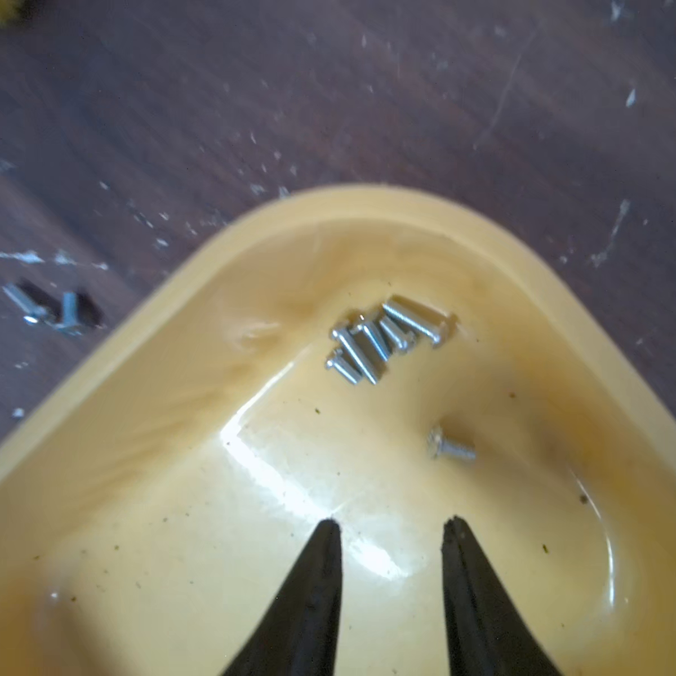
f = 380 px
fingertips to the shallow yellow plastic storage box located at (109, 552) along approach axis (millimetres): 39
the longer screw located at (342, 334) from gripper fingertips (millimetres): 64
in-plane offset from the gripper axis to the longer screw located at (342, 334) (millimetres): 16 to the left, 28 up
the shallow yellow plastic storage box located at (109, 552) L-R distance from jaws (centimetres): 11.5 to the left
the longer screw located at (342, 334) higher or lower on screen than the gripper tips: higher
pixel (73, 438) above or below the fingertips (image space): above
